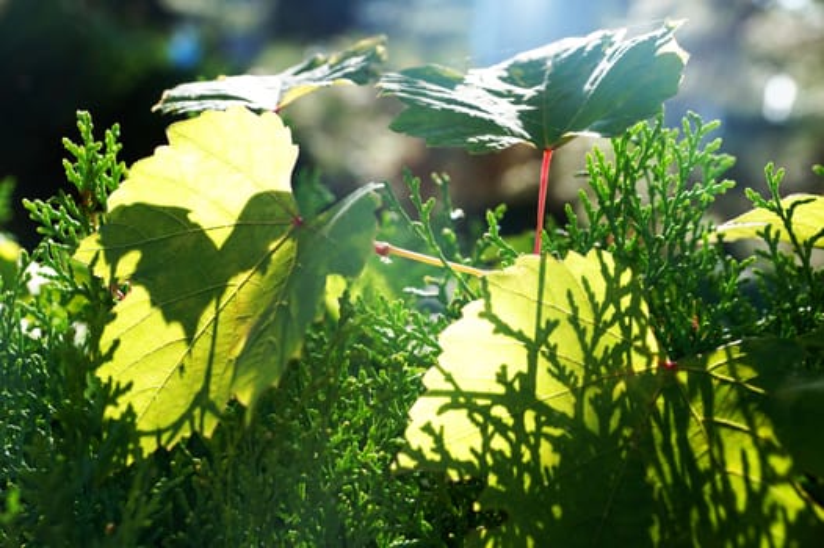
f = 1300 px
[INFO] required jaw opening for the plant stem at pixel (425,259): 0.2 centimeters
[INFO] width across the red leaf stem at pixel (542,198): 0.2 centimeters
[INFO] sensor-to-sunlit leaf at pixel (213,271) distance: 29.3 centimeters
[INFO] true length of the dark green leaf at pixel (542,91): 6.9 centimeters
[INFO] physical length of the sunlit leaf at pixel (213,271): 8.0 centimeters
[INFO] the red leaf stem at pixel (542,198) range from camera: 31.1 centimeters
